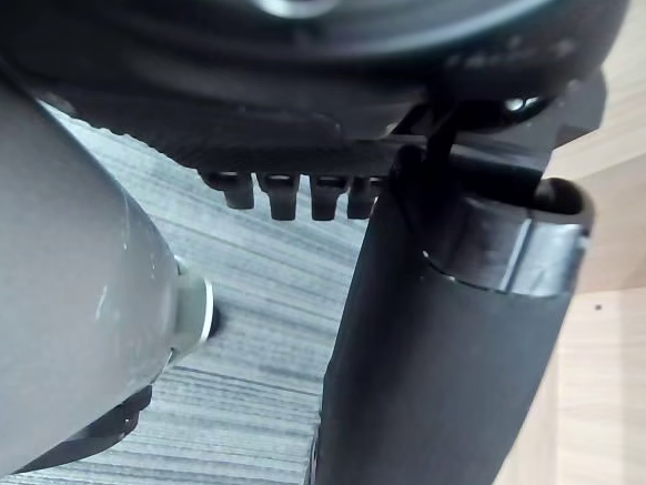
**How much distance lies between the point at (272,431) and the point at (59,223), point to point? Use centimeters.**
Estimated: 48.3 cm.

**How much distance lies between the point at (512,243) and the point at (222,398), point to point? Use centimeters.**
Estimated: 49.5 cm.

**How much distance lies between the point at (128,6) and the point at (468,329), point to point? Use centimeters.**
Estimated: 5.4 cm.

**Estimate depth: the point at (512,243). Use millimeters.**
Estimated at 39 mm.

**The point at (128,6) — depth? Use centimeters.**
Depth: 3.7 cm.

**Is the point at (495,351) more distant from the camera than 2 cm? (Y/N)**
Y

